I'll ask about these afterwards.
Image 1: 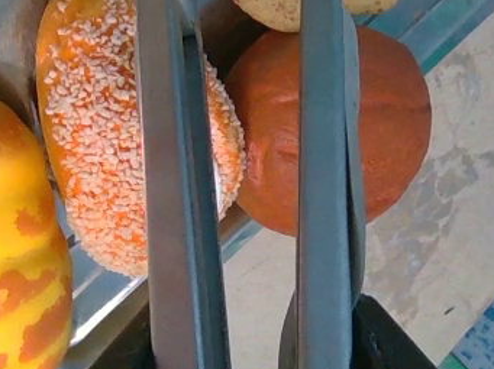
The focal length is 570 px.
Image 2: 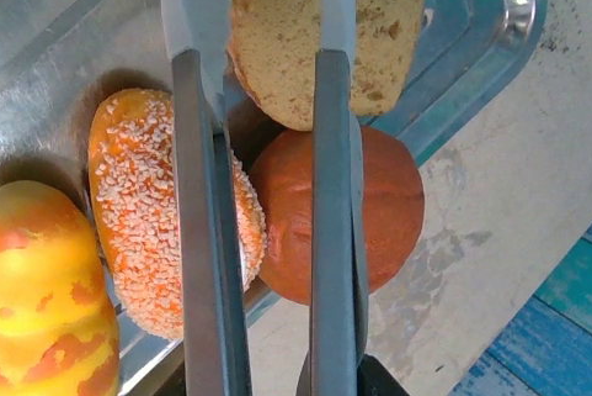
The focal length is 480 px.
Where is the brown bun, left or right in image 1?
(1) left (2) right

(2)

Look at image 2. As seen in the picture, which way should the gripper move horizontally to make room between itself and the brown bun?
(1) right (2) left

(2)

